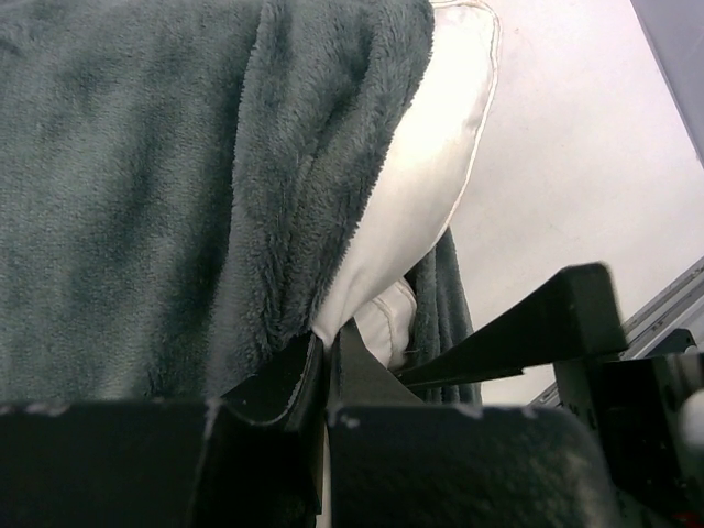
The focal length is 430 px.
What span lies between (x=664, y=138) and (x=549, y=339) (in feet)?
1.852

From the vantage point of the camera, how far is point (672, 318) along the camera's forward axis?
0.532 metres

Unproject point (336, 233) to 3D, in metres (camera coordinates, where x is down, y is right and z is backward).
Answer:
(-0.010, -0.004, -0.128)

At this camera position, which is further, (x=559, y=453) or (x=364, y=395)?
(x=364, y=395)

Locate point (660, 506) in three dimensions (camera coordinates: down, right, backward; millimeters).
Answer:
(62, 81, -111)

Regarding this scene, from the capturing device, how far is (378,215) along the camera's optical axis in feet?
0.445

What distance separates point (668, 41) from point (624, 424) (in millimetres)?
646

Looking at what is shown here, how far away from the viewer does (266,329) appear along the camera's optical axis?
12.5 cm

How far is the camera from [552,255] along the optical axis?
18.75 inches

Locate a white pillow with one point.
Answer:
[429, 187]

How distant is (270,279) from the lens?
0.417ft

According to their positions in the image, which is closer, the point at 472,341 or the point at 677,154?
the point at 472,341

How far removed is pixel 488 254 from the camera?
45.1 centimetres

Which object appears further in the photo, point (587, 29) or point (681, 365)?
point (587, 29)

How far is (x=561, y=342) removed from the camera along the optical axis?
11.9 cm

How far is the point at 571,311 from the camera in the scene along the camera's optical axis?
0.375 feet

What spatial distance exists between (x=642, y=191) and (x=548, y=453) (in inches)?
23.92

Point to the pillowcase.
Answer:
(387, 209)

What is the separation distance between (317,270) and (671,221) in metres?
0.581
